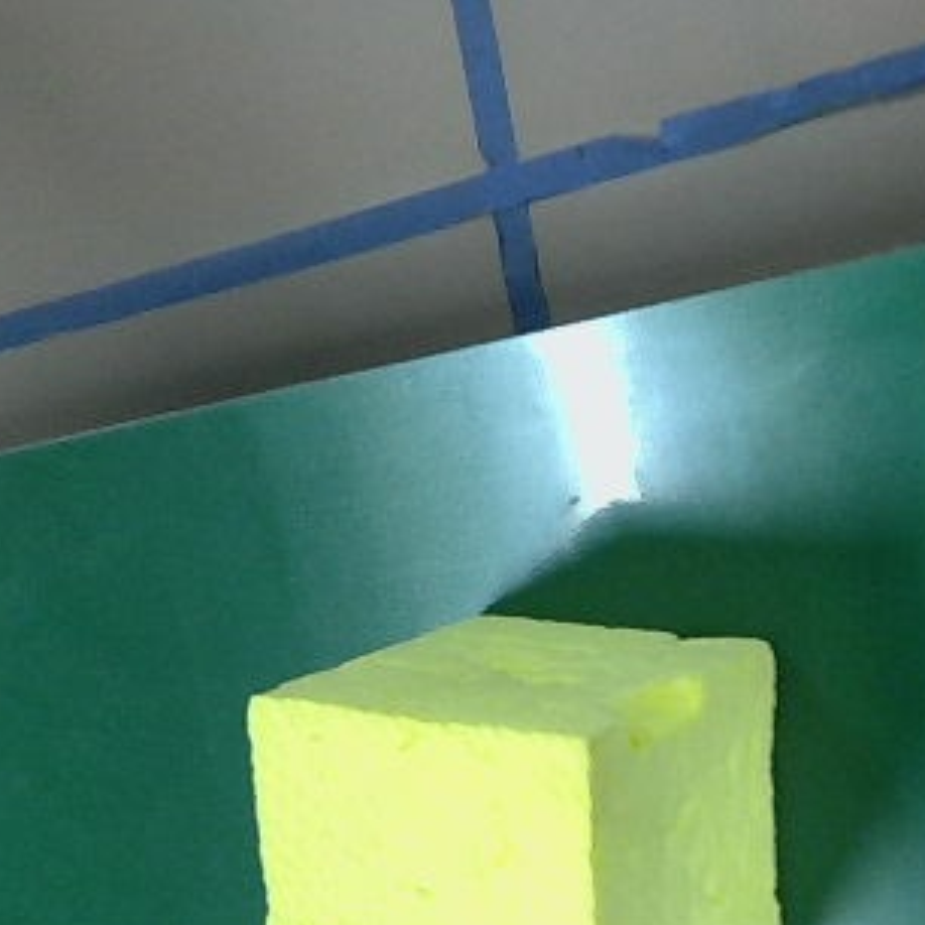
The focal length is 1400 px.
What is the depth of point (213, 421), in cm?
28.1
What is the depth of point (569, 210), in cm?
31.8
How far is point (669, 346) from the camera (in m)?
0.234
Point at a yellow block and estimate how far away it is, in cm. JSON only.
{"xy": [524, 872], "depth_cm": 19.8}
